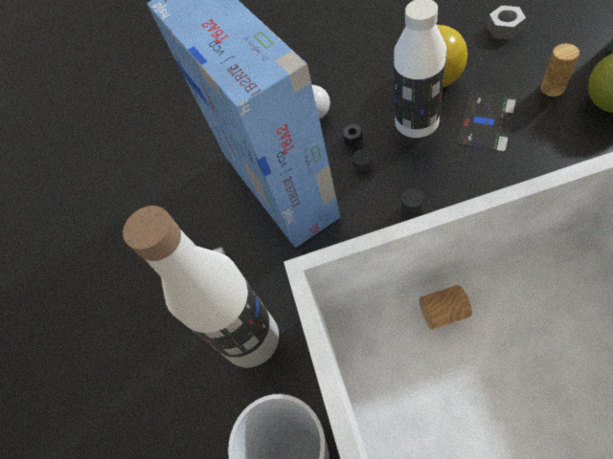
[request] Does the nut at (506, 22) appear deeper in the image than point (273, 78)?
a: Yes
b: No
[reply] a
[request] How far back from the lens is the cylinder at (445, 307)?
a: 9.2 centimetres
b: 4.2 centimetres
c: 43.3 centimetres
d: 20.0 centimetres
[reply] c
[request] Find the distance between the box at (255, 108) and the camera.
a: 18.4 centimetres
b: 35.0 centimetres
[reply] b
